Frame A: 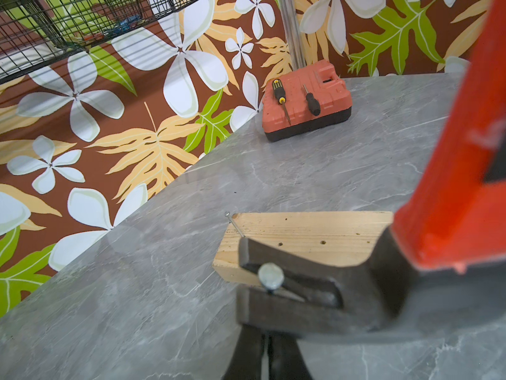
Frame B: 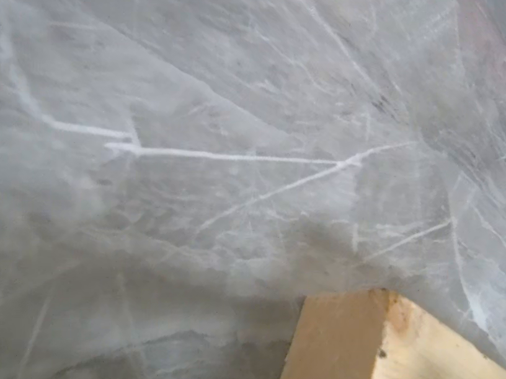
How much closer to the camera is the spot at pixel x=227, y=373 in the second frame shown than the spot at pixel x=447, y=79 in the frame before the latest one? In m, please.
0.293m
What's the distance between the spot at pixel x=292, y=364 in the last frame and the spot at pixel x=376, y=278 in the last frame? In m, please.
about 0.054m
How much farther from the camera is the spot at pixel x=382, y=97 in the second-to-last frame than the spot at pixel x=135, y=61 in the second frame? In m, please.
0.323m
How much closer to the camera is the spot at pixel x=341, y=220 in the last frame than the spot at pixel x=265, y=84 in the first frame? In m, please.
0.530m
